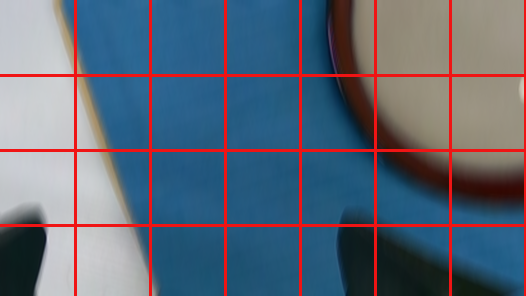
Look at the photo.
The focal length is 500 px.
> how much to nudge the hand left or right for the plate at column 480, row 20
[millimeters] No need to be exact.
right: 156 millimetres
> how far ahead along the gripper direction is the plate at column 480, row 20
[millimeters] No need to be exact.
~156 millimetres
